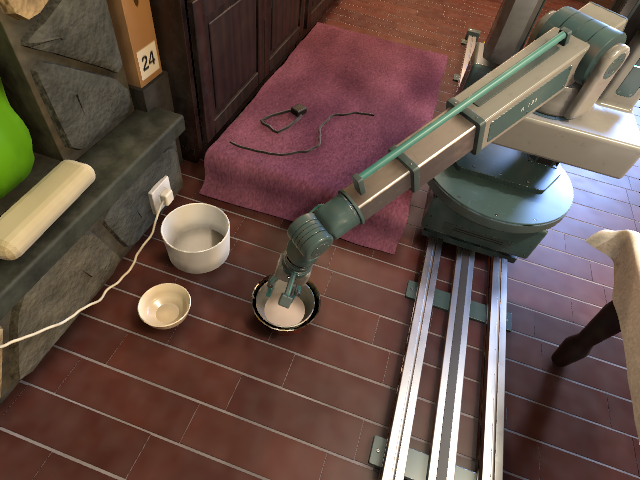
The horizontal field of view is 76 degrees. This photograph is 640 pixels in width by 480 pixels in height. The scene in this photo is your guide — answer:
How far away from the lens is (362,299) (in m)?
1.146

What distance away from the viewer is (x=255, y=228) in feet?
4.158

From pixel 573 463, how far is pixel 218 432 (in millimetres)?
796

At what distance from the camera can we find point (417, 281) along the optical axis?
1209 millimetres

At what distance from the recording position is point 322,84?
1.656 m

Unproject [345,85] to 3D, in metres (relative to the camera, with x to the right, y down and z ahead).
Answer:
(0.103, -0.626, 1.672)

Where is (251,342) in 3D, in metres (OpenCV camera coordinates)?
(-0.170, 0.255, 1.027)

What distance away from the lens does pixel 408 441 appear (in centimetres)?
88.1

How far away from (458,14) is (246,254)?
2296mm

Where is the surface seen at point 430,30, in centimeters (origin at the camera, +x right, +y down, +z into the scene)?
(63.9, -121.2, 238.8)

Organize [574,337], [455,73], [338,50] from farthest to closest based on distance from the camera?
[455,73]
[338,50]
[574,337]

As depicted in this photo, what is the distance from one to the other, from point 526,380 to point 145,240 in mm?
1096

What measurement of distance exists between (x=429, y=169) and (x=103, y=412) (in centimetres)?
85.4

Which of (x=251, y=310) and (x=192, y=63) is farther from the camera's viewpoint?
(x=192, y=63)

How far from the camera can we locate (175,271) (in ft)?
3.720

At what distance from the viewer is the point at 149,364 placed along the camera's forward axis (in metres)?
0.962

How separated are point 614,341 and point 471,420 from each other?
0.524 metres

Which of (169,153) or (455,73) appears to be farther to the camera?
(455,73)

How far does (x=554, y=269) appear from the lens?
1.304 meters

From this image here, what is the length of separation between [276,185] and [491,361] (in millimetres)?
770

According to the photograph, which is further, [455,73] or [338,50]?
[455,73]

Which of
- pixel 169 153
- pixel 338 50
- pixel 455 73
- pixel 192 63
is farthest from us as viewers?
pixel 455 73

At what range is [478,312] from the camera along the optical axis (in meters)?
1.149
